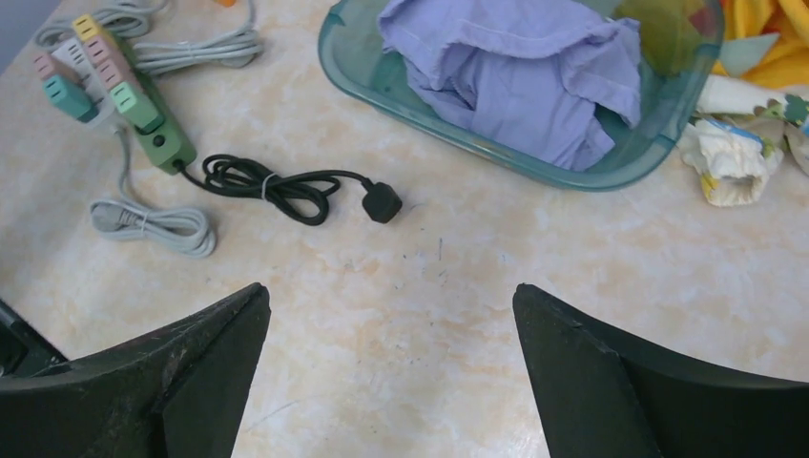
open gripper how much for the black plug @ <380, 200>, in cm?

3.6 cm.

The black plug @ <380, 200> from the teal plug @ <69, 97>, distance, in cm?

41.2 cm.

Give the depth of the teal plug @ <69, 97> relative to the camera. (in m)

0.497 m.

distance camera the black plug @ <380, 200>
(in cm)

42.7 cm.

